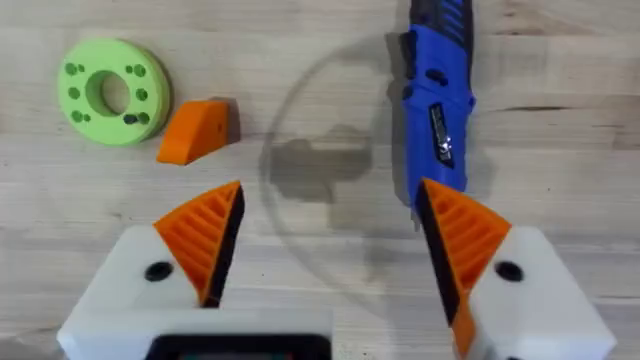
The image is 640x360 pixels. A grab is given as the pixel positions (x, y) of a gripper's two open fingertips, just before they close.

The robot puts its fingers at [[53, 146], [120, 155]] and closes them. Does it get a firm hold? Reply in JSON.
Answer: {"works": false, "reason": "misses"}

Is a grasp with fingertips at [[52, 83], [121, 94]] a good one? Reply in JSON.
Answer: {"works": true}

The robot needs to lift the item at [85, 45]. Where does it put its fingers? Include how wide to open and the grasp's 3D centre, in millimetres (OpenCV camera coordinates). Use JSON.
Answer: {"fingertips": [[112, 27], [119, 89]], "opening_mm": 51, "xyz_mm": [-177, -98, 310]}

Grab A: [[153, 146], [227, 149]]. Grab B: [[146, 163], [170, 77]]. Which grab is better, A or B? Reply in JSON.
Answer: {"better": "A", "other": "misses"}

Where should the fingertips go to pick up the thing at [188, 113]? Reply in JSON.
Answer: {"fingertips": [[150, 120], [232, 133]]}

